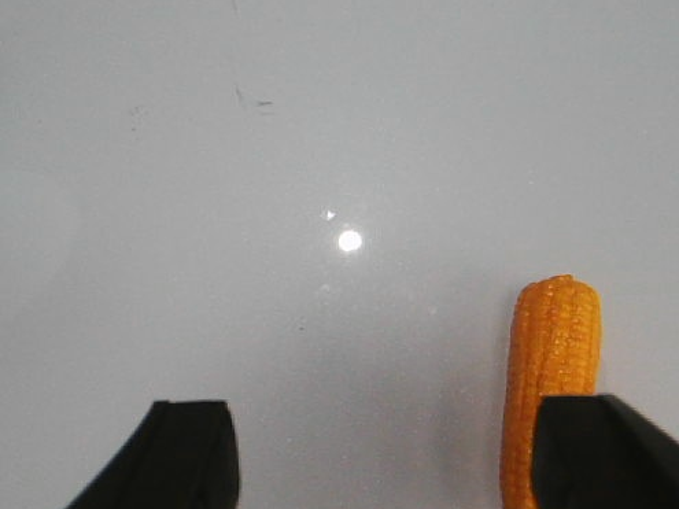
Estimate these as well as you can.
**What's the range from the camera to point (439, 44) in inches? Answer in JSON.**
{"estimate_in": 19.3}

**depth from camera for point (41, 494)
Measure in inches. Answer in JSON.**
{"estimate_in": 14.2}

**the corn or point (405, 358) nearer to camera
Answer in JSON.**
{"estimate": "corn"}

